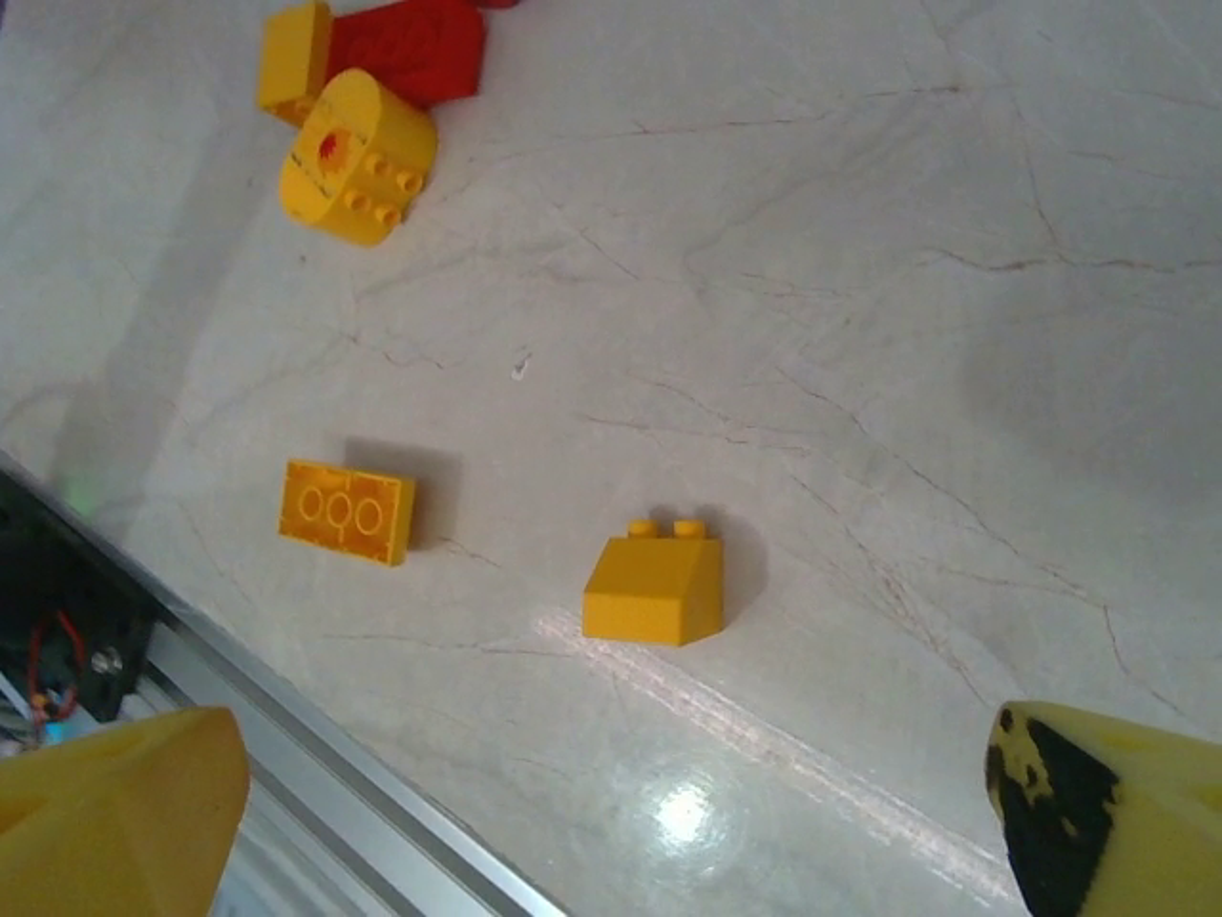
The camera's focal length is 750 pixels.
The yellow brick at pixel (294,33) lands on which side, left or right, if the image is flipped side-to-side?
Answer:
right
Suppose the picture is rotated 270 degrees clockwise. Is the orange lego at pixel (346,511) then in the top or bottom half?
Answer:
bottom
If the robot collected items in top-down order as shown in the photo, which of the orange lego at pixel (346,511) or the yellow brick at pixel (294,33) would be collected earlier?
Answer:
the yellow brick
